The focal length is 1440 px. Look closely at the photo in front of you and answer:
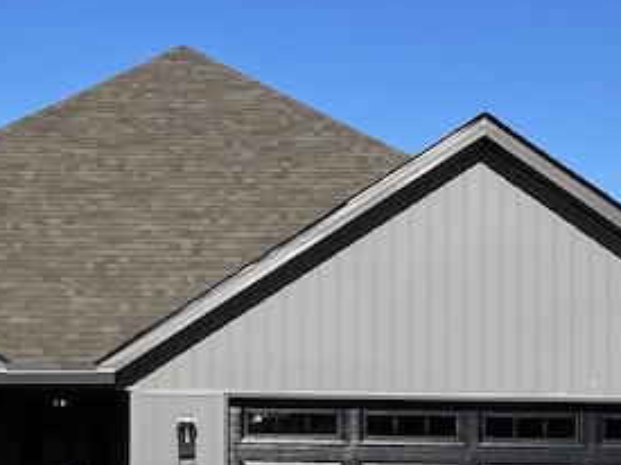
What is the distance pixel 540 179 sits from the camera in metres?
15.5

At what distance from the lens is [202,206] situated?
19.9 m

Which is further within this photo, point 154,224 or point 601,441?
point 154,224

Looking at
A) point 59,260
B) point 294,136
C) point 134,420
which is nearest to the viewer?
point 134,420

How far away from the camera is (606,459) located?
15.5 metres

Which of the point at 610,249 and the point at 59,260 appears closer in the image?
the point at 610,249

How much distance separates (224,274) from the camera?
18.4 meters

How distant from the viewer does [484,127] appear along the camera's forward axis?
15280 mm

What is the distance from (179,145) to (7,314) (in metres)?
4.94

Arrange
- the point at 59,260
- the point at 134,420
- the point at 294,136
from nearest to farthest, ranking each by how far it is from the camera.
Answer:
the point at 134,420, the point at 59,260, the point at 294,136

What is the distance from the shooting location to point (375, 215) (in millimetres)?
15427

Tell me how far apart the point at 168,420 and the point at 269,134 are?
305 inches

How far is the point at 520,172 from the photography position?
15629 mm

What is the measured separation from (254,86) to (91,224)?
4.92 metres

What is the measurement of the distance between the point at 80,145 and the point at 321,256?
702cm

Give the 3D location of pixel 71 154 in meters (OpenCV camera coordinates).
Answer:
(-3.50, -1.14, 20.98)

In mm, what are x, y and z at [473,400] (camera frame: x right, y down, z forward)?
(1738, 1800, 15404)

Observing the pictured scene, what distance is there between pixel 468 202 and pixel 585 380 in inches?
89.6

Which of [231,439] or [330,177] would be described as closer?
[231,439]

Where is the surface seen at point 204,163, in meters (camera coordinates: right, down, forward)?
(-1.54, -1.00, 20.91)

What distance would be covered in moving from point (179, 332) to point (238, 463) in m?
1.54

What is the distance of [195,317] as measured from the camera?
49.0 feet

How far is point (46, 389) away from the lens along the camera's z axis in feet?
55.1
